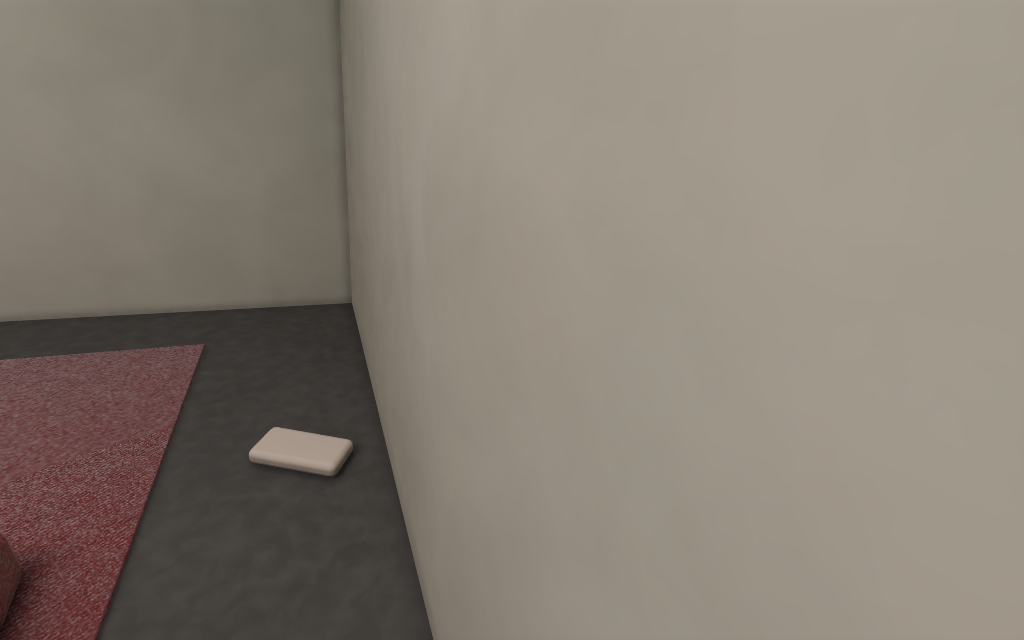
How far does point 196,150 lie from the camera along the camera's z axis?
1.54 meters

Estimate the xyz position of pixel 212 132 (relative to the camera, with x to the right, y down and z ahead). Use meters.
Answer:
(-1.021, -0.639, 1.538)

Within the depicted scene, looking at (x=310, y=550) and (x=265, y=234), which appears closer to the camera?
(x=310, y=550)

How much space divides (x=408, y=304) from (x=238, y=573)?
605mm

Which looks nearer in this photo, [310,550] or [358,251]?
[310,550]

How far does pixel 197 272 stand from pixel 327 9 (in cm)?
104.9

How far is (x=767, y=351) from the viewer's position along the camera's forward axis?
0.512ft

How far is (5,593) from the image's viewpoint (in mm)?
727

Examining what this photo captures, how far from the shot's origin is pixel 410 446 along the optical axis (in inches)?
33.31

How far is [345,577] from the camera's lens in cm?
85.5

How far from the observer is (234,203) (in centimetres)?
165.1

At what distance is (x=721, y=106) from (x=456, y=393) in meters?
0.42

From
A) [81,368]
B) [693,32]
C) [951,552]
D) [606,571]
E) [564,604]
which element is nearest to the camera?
[951,552]

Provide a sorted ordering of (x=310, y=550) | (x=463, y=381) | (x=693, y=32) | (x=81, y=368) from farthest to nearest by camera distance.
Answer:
(x=81, y=368), (x=310, y=550), (x=463, y=381), (x=693, y=32)

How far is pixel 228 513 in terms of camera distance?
3.128 feet

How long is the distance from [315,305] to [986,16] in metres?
2.04

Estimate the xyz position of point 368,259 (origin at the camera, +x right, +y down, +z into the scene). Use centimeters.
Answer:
(-40.3, -17.0, 126.7)

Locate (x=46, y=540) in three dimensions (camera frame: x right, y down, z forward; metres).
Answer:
(-0.876, 0.415, 0.849)

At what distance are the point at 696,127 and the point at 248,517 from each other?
43.71 inches

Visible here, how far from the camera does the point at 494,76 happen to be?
0.36 metres

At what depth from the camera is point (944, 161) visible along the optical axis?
0.11 m

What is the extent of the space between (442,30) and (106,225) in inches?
66.20

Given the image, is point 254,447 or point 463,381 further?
point 254,447
